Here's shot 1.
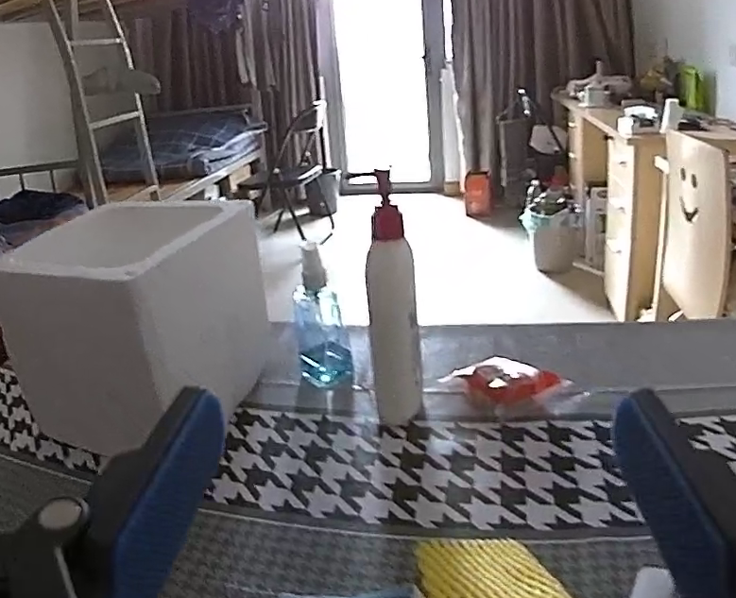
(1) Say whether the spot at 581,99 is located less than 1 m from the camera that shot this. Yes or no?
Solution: No.
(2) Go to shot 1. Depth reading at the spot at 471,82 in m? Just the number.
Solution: 3.57
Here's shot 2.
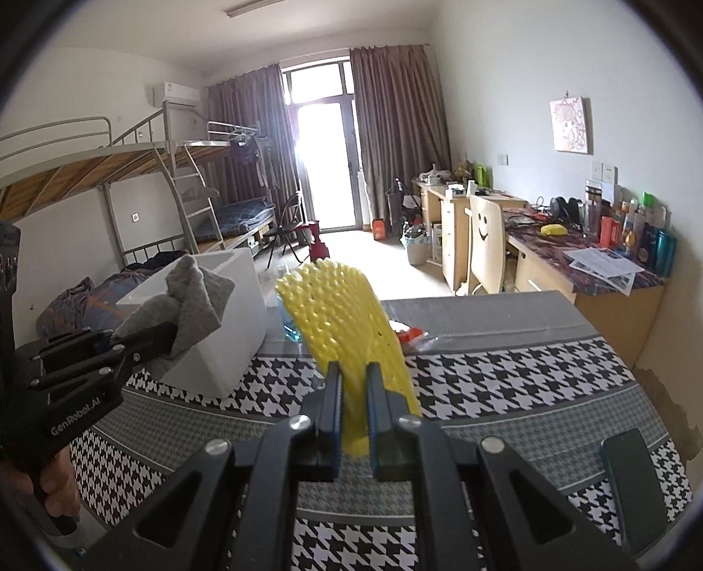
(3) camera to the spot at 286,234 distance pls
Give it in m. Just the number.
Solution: 3.24
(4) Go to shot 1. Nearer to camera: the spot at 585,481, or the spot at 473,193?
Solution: spot at 585,481
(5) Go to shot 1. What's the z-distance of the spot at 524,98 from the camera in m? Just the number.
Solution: 3.11
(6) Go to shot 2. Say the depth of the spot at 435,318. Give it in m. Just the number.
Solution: 0.46
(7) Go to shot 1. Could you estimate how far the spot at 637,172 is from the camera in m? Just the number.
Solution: 1.68
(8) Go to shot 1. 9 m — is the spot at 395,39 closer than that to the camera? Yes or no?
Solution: Yes.
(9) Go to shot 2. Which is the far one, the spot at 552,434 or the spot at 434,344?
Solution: spot at 434,344
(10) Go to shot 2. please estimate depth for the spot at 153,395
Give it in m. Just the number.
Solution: 0.34
